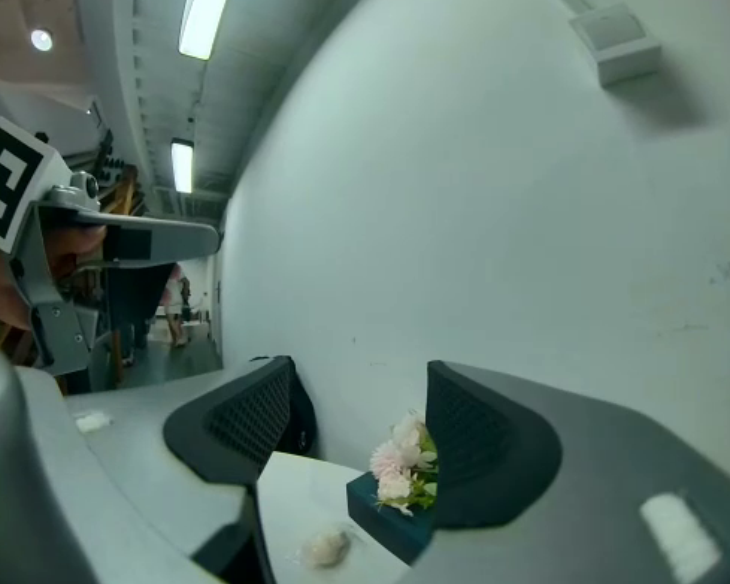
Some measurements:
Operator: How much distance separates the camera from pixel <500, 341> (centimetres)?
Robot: Depth: 26 centimetres.
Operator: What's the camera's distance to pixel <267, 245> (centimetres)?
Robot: Somewhere near 97 centimetres.
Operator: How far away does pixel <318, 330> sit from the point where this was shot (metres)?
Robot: 0.60 metres or so.
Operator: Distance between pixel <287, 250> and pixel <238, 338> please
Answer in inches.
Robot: Just about 45 inches.
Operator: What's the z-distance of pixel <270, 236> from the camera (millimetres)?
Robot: Roughly 946 millimetres from the viewpoint.
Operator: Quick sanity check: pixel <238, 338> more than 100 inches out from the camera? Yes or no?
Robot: no
